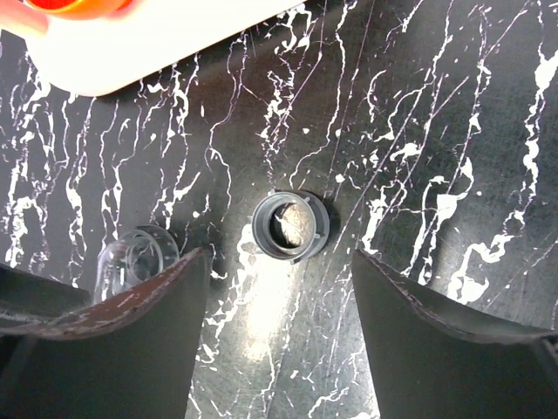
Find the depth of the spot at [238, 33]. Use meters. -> 0.302 m
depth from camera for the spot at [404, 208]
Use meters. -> 0.254 m
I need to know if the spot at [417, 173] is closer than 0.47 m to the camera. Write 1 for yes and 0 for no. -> 1
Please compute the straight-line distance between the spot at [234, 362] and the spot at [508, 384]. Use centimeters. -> 28.0 cm
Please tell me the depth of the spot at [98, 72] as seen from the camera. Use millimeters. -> 322 mm
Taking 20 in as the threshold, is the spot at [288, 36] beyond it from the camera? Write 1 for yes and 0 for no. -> 0
